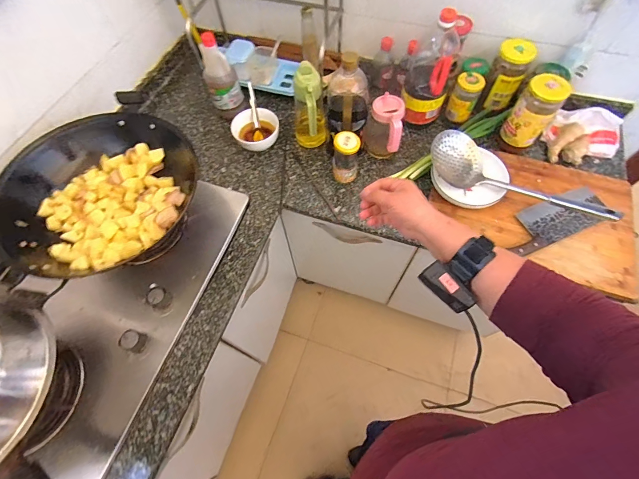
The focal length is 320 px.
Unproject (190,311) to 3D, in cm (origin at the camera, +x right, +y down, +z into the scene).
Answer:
(-27.6, 15.4, 67.4)

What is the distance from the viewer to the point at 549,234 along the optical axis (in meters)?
0.700

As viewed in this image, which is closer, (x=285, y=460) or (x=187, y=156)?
(x=187, y=156)

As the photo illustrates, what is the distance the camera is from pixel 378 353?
1.370 m

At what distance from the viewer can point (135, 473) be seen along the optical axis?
21.75 inches

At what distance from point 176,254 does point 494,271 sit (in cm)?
67.4

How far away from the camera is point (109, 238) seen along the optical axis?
0.637 metres

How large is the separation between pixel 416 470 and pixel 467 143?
2.429ft

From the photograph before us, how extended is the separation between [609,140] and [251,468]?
1.564 metres

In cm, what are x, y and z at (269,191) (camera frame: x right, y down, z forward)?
(-12.6, -12.1, 79.9)

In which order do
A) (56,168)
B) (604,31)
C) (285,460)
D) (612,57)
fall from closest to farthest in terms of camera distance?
(56,168) < (604,31) < (612,57) < (285,460)

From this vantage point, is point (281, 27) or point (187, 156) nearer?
point (187, 156)

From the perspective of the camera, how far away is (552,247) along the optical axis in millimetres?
685

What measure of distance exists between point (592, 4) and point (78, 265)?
1.170 m

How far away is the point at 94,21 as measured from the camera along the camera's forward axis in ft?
2.458

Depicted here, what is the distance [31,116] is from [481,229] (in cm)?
103.5

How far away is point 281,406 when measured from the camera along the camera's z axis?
4.309 feet

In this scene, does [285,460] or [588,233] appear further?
[285,460]

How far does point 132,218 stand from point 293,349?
94.2cm

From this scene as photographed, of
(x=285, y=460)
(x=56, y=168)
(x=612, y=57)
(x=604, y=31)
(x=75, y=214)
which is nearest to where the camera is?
(x=56, y=168)

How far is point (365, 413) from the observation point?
126.0cm

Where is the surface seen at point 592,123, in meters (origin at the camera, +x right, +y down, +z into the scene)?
(0.704, -0.299, 0.815)

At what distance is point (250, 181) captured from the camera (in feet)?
2.667
